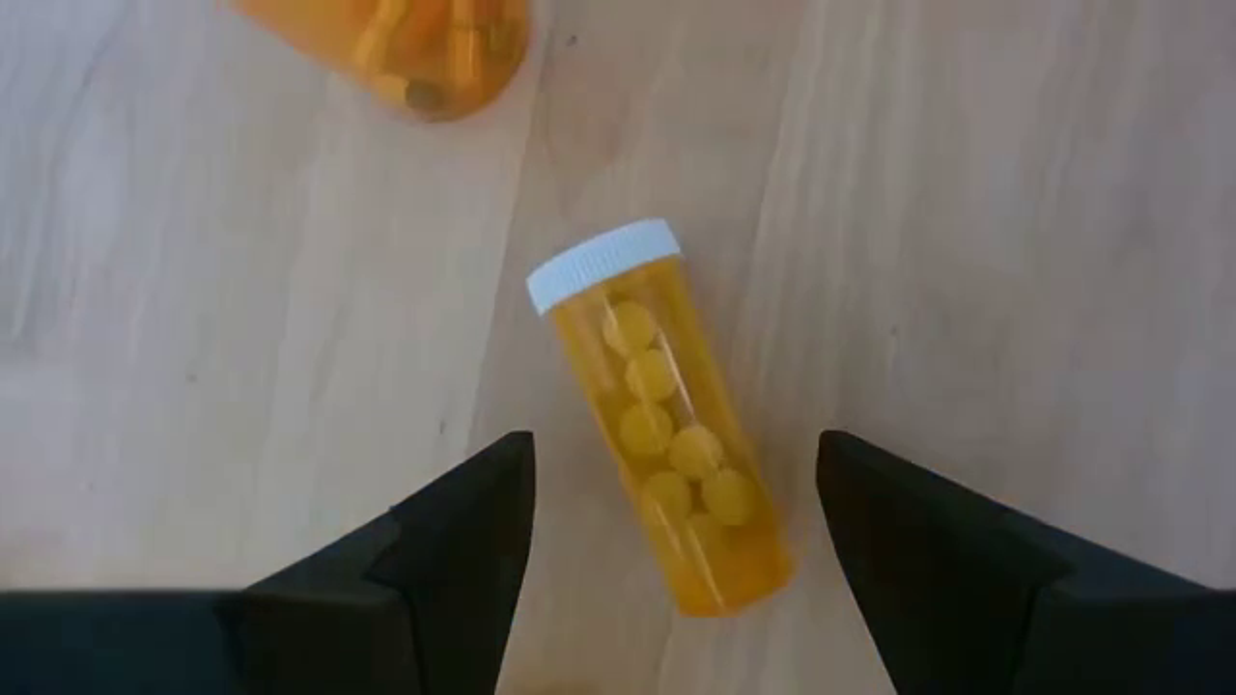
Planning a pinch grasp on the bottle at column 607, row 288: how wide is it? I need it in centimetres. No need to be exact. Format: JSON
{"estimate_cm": 2}

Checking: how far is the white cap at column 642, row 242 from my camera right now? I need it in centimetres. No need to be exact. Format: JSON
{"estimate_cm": 10}

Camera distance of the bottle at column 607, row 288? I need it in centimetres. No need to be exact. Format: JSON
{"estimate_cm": 10}

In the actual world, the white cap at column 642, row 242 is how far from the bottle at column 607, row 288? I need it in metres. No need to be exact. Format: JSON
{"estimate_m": 0.01}

